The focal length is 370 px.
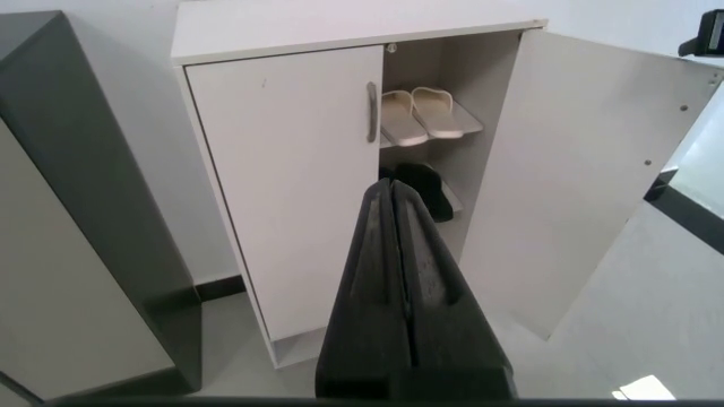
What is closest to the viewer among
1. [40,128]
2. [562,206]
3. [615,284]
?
[40,128]

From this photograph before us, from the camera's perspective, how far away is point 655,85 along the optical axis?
0.539 metres

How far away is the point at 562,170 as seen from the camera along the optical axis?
27.27 inches

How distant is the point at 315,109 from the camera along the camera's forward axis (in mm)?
593

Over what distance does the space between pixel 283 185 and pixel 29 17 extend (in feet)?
1.613

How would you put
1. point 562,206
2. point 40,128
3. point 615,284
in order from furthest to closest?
point 615,284, point 562,206, point 40,128

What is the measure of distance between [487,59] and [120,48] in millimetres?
707

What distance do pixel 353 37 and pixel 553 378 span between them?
98.0 centimetres

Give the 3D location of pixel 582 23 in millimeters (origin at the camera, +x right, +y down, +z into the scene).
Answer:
(615, -515, 1017)

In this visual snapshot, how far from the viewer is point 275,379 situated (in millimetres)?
957

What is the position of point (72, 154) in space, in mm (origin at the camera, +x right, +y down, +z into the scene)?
(-457, -88, 591)

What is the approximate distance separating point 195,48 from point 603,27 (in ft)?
3.631

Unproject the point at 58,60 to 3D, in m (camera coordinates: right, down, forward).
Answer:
(-0.493, -0.244, 0.606)

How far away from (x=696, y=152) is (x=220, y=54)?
1.925 meters

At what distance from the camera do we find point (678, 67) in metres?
0.508

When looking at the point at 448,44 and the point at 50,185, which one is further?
the point at 448,44

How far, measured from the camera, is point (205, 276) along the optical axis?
3.582 ft

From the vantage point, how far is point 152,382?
84.4cm

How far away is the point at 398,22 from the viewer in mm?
589

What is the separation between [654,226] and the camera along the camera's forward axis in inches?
53.51

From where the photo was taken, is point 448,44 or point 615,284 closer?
point 448,44

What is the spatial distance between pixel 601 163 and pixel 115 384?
1074mm

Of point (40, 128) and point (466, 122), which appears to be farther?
point (466, 122)
